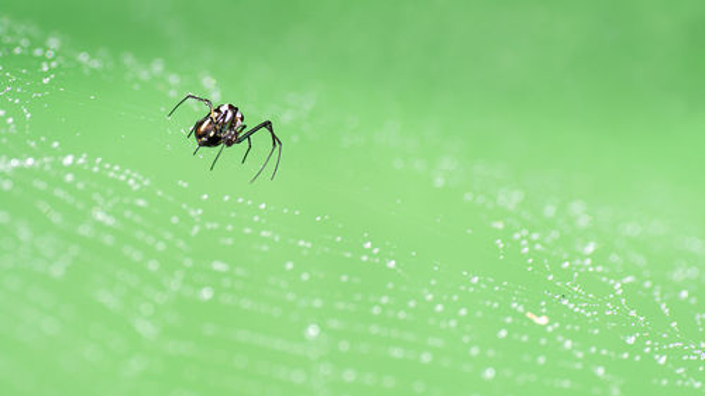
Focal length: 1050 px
the surface at <442, 330> vs the surface at <592, 24> nearer: the surface at <442, 330>
depth at the surface at <411, 131>: 12.2 cm
lens-to-spider distance: 11.7 cm
range to the surface at <38, 59>: 11.8 cm
Distance (the surface at <442, 330>, the spider @ <227, 131>): 3.4 cm
